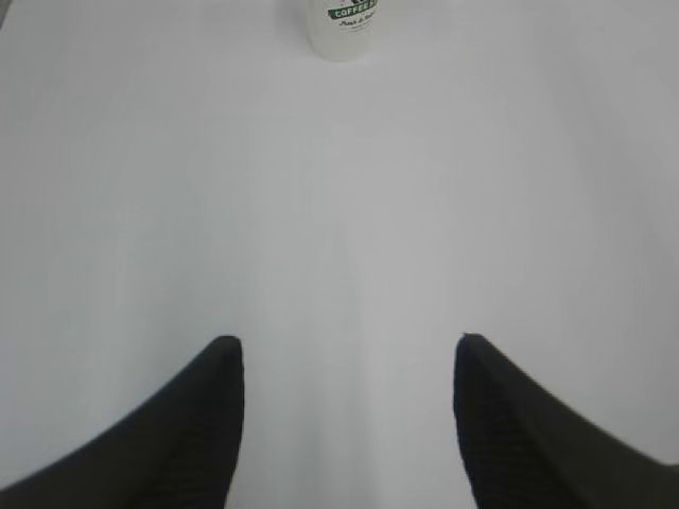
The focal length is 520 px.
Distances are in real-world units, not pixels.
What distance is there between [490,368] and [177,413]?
0.057 meters

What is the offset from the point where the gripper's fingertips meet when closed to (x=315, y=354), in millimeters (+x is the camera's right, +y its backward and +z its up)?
(-18, -225, -46)

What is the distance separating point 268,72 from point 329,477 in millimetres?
351

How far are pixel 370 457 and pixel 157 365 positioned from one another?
14.8 cm

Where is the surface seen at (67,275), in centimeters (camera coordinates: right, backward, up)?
(-19.5, -37.7, -2.7)

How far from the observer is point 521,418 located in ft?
0.273

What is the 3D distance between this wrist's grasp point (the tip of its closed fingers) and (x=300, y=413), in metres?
0.221

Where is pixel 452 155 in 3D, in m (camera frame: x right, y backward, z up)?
(0.094, -0.435, 0.068)

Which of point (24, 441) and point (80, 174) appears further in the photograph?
point (80, 174)

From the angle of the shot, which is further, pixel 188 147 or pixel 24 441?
pixel 188 147

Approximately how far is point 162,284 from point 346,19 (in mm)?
272

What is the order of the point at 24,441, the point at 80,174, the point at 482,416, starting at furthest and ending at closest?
the point at 80,174
the point at 24,441
the point at 482,416

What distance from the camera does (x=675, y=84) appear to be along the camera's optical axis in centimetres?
47.6

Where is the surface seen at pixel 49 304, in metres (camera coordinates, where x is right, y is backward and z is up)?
(-0.201, -0.365, -0.047)

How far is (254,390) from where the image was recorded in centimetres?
33.3

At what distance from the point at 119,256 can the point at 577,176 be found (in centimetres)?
36.0

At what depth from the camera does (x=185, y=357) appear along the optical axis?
0.345 meters

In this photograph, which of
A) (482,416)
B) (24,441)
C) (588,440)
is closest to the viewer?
(588,440)

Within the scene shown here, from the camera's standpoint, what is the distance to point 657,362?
1.121ft

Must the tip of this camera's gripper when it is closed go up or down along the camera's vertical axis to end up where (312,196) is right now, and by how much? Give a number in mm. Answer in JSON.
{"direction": "up", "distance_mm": 64}

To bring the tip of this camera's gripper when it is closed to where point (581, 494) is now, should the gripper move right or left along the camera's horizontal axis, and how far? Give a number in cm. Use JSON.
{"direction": "right", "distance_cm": 2.7}

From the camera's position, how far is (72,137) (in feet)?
1.462

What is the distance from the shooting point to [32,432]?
321 millimetres

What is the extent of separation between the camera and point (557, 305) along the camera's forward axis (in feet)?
1.191

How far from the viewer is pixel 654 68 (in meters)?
0.487

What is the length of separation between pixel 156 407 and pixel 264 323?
0.272 metres

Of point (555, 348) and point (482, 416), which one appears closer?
point (482, 416)
